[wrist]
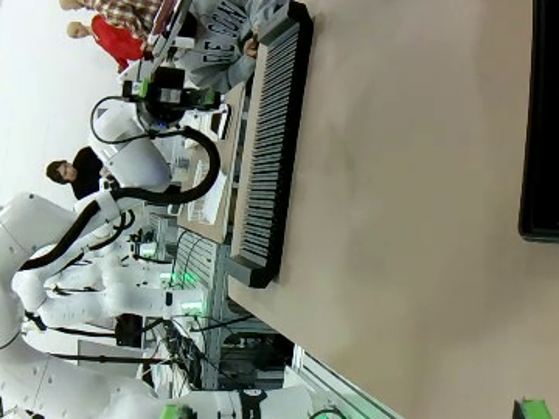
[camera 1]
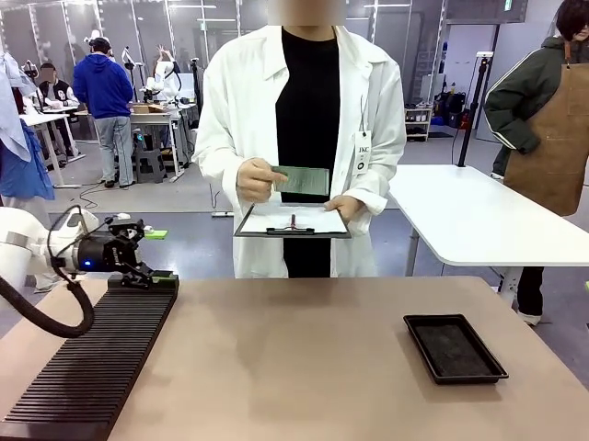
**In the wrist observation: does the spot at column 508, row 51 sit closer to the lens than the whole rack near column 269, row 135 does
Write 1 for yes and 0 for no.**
1

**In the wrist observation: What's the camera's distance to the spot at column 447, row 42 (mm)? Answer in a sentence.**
The spot at column 447, row 42 sits 528 mm from the camera.

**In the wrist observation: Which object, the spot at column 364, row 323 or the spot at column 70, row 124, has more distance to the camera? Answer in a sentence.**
In terms of distance to the camera, between the spot at column 364, row 323 and the spot at column 70, row 124 the larger belongs to the spot at column 70, row 124.

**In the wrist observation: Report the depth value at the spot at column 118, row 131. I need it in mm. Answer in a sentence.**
From where the picture was taken, the spot at column 118, row 131 is about 924 mm away.

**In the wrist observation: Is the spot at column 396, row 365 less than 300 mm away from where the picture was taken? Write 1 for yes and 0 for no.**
0

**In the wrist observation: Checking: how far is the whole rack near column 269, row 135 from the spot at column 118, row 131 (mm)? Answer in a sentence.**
Taking depth into account, the whole rack near column 269, row 135 and the spot at column 118, row 131 are 265 mm apart.

